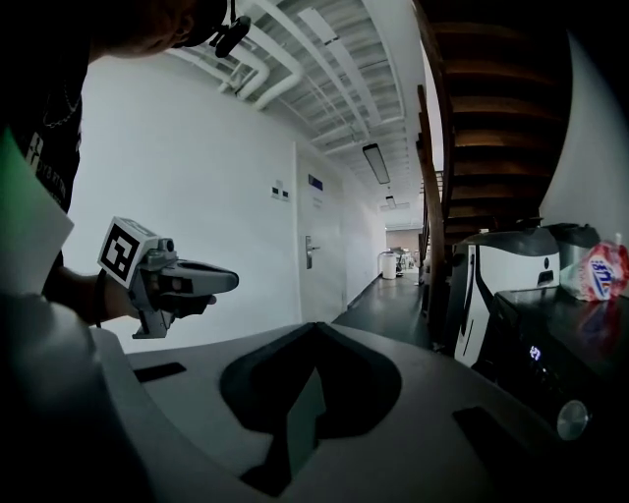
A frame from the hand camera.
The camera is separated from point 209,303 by 0.7 feet.
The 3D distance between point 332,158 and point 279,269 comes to 6.2 feet.
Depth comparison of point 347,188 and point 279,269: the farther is point 347,188.
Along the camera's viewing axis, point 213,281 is 0.6 feet out.
